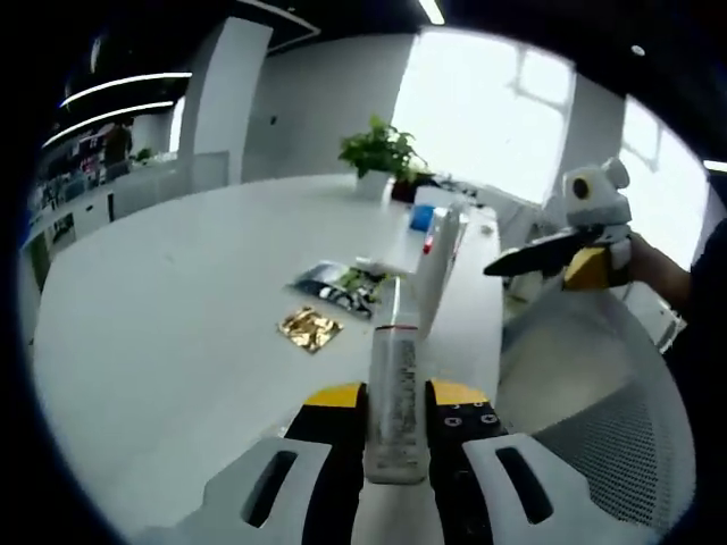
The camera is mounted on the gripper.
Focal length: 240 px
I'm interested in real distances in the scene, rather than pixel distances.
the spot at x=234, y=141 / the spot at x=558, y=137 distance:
3.40m.
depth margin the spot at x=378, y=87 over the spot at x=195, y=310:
1.69m.
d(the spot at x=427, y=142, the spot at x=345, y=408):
2.50m.
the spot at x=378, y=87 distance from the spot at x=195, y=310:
2.67m.
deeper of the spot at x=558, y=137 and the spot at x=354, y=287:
The spot at x=558, y=137.
